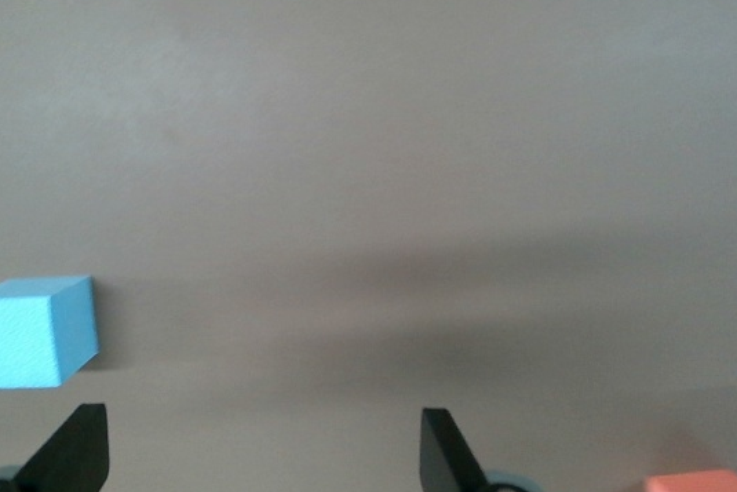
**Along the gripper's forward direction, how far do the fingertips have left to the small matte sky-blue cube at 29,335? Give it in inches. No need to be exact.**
7 inches along the approach axis.

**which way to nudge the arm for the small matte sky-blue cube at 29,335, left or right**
Left for the small matte sky-blue cube at 29,335.

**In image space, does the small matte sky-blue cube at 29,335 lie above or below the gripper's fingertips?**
The small matte sky-blue cube at 29,335 appears above the gripper's fingertips in the image.

